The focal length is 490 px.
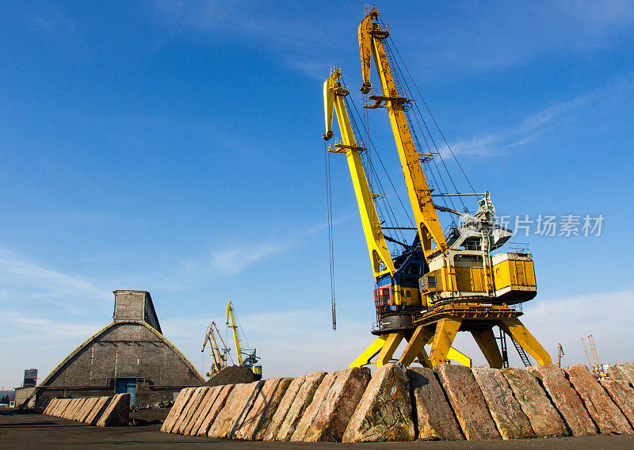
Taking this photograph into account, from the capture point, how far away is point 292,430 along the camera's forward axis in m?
10.6

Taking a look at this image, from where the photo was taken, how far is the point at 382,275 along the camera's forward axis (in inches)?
1495

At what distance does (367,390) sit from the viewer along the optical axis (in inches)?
380

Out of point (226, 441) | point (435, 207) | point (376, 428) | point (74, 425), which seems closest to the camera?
point (376, 428)

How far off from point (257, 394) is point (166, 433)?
18.7 feet

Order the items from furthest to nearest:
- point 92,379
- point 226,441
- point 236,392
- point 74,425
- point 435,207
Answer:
point 92,379 → point 435,207 → point 74,425 → point 236,392 → point 226,441

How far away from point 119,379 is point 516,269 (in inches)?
1709

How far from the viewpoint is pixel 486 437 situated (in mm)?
9156

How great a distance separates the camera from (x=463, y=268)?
31.6 m

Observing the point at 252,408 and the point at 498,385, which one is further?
the point at 252,408

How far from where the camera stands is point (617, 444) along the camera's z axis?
352 inches

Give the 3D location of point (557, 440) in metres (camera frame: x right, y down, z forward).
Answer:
(4.58, 4.09, 9.32)

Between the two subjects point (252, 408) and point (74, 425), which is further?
point (74, 425)

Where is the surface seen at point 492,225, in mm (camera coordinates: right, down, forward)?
(11634, 26, 32469)

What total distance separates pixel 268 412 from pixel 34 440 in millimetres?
8055

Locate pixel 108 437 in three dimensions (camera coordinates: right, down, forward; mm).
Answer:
(-6377, 6498, 14961)

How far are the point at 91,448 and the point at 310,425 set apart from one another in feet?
16.1

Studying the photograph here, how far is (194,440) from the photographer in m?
12.8

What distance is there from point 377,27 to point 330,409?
33458mm

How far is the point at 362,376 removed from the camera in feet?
33.2

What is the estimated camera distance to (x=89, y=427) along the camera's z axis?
21.4 m

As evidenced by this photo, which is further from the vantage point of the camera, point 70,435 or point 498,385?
point 70,435

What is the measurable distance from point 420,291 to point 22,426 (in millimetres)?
24806
